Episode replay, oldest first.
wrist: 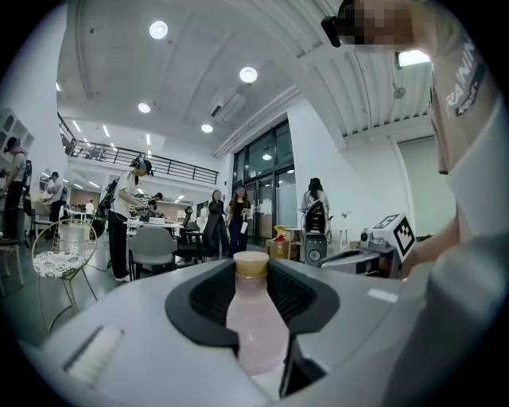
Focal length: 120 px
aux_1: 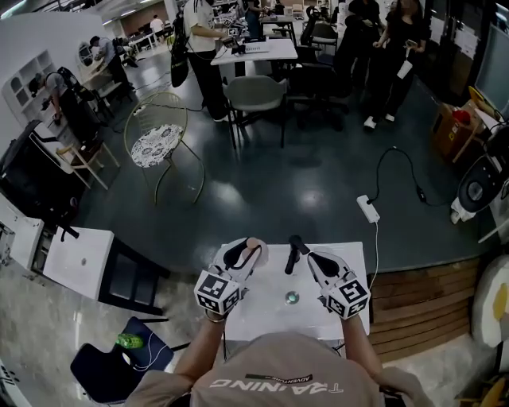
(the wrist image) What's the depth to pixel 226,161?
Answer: 5.98 m
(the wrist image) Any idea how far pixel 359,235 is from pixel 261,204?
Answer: 3.18 m
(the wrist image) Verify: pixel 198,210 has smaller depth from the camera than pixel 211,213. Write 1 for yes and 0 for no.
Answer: 0
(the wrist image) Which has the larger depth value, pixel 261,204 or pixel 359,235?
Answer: pixel 261,204
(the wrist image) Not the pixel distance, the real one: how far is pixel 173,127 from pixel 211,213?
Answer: 5.52 m
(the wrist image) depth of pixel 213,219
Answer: 1.79 m
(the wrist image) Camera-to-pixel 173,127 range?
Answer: 4.53 m
